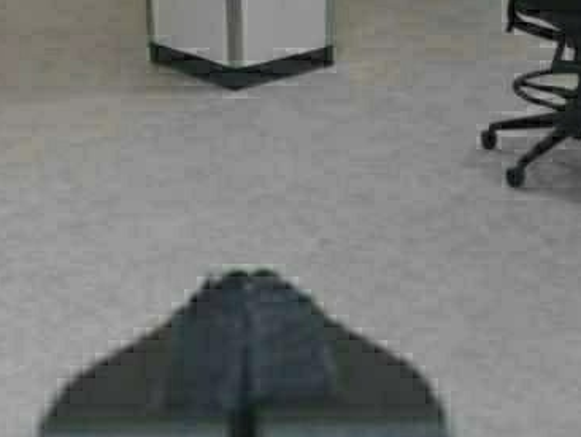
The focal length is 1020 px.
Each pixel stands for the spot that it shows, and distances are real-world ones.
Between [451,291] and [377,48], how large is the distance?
7.989 feet

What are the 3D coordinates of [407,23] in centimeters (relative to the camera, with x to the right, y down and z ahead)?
(60.7, -102.0, 537.9)

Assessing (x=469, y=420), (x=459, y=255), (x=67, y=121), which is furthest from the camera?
(x=67, y=121)

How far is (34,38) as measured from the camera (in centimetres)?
515.7

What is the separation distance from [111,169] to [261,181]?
0.528 metres

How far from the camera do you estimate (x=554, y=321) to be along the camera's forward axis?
8.344ft

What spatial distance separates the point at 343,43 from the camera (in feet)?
16.478

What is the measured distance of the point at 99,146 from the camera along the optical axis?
12.251 feet

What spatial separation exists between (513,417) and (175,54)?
2.868 m

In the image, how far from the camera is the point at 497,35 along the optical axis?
5.131 m

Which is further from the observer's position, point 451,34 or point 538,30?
point 451,34

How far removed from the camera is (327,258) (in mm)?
2888

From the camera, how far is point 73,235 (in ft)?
9.977

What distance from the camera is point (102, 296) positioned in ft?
8.864

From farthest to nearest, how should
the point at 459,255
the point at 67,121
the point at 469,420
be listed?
the point at 67,121 → the point at 459,255 → the point at 469,420

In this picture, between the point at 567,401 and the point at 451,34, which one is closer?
the point at 567,401

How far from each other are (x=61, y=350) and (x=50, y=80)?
7.513 feet

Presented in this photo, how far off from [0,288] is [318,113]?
5.478 feet

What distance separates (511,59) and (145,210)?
2232 millimetres

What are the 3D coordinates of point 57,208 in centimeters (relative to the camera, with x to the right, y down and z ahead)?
(-73.1, -3.0, 323.1)

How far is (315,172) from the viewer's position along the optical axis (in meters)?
3.480

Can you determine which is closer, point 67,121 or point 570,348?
point 570,348

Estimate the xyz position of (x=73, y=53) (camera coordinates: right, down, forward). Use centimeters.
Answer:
(-103.2, -78.8, 490.7)
